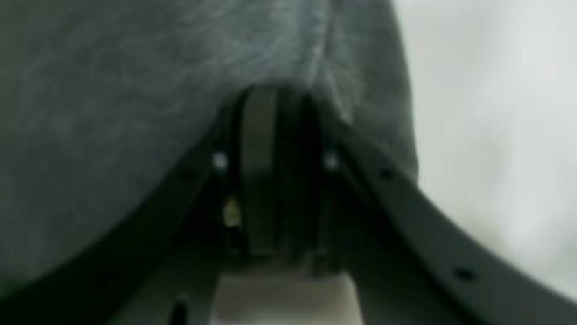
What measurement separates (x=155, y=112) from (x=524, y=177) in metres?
0.12

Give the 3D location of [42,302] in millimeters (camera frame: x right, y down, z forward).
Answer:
(-33, 19, 53)

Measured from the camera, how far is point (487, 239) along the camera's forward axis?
128mm

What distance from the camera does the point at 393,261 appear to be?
0.225ft

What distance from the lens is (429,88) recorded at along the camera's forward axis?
134 mm

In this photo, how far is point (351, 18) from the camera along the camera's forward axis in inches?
4.89

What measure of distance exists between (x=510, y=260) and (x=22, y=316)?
13.1 cm

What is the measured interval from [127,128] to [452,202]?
0.11 m

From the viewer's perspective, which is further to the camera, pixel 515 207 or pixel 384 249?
pixel 515 207

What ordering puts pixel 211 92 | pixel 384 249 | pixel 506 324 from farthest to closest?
pixel 211 92 > pixel 384 249 > pixel 506 324

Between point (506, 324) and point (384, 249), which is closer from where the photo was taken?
point (506, 324)

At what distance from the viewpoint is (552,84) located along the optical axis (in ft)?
0.43

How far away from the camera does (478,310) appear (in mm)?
51

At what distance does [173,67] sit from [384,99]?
0.07 meters

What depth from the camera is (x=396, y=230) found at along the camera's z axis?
2.62 inches

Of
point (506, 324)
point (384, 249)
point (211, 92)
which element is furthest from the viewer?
point (211, 92)

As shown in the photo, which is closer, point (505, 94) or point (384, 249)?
point (384, 249)

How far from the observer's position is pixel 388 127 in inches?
4.93

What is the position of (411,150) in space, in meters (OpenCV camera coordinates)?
(0.042, -0.004, 0.130)

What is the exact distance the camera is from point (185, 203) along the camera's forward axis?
0.246 ft

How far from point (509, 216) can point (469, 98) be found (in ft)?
0.14

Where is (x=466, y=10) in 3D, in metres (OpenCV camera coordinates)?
(0.064, -0.055, 0.136)
